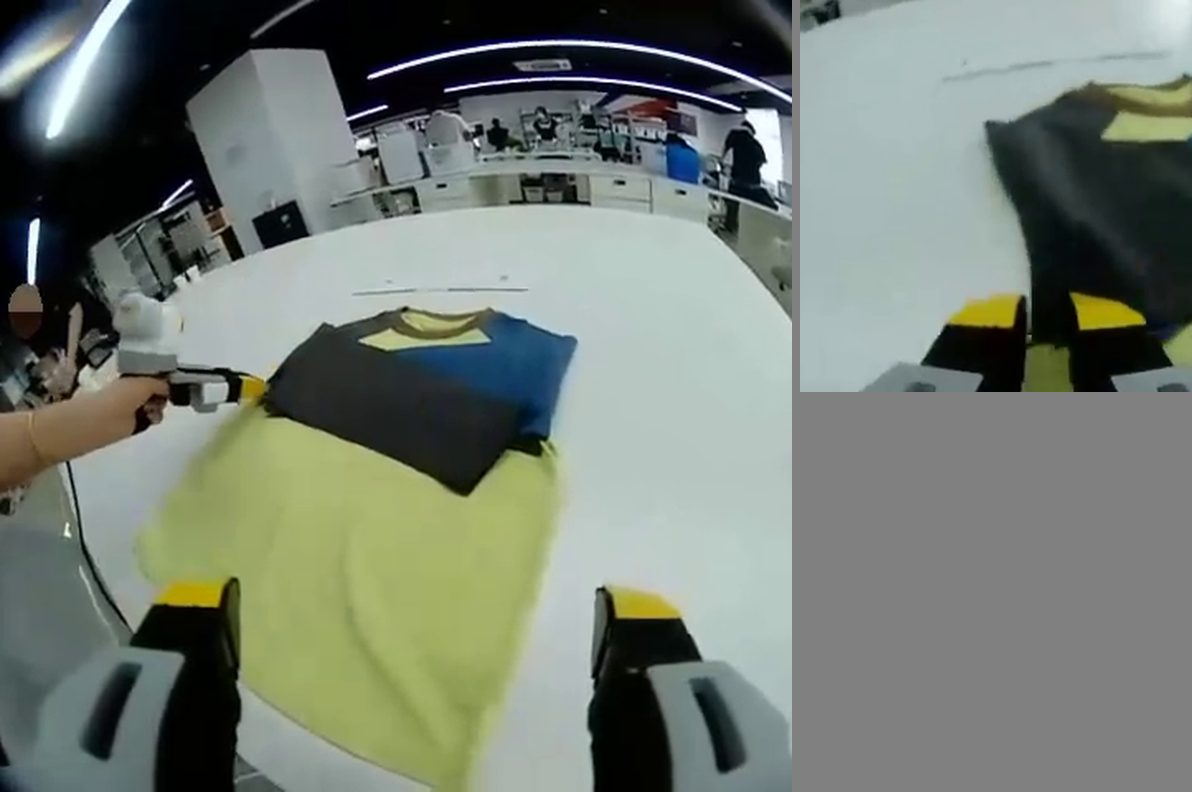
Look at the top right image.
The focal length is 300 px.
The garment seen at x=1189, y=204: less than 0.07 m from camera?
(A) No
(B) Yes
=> (A) No
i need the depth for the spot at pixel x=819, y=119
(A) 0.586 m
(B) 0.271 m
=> (B) 0.271 m
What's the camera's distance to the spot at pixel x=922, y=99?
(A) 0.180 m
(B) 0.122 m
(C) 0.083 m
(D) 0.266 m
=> (D) 0.266 m
